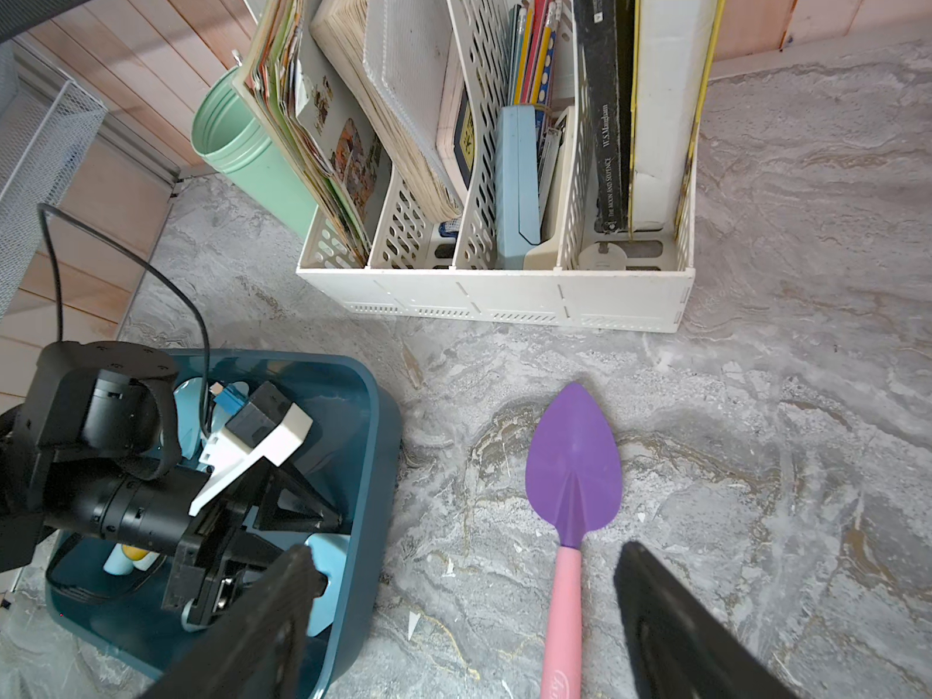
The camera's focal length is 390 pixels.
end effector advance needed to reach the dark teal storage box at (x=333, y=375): 0.258m
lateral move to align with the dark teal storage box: left by 0.134m
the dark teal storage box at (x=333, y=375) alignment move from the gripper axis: left by 0.134m, down by 0.104m
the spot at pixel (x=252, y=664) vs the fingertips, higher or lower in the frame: lower
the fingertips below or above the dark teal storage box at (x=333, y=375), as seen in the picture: below
